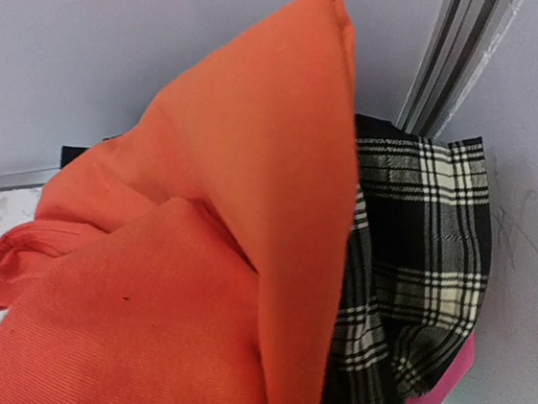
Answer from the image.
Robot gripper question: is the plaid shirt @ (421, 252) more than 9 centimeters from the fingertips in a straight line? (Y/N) Y
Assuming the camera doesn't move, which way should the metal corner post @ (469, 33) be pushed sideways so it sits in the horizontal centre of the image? left
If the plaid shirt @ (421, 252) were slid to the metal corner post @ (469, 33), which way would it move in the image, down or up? up
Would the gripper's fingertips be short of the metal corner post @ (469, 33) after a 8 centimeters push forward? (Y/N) Y
